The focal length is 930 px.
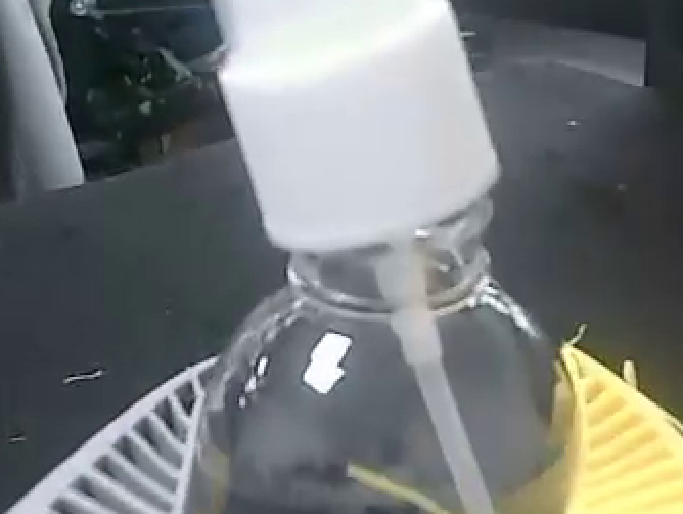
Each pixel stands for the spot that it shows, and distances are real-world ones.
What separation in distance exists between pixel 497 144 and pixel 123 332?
0.699ft

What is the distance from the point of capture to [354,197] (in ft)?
0.29

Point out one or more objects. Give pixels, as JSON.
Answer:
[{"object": "clear bottle", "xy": [356, 422]}]

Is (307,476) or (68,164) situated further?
(68,164)

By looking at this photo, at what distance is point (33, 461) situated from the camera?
0.24 m

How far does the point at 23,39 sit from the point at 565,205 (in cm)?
119.6

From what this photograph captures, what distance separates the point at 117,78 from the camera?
1675 millimetres

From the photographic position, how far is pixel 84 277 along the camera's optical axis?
327 mm

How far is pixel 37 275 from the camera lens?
32.9 centimetres

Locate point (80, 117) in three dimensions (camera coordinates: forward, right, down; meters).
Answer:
(1.680, -0.469, -0.251)

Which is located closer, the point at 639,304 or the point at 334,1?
the point at 334,1

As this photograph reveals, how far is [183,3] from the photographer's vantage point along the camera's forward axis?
1.64 meters

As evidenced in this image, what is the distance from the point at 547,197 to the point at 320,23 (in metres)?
0.30

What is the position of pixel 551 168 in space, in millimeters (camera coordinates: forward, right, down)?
(402, 92, -38)

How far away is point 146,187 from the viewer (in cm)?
40.0

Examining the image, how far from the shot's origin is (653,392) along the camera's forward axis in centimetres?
25.0

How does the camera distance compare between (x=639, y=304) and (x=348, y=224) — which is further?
(x=639, y=304)

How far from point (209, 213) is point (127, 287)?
0.06m
